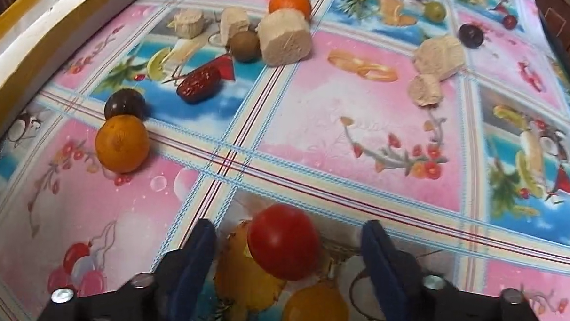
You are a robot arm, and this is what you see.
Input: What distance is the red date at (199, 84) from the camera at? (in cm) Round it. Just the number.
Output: 17
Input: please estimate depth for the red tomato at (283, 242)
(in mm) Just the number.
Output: 107
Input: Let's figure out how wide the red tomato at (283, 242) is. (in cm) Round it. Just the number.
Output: 3
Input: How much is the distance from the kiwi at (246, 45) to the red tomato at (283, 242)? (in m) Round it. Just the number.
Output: 0.13
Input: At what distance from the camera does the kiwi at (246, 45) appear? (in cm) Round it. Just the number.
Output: 19
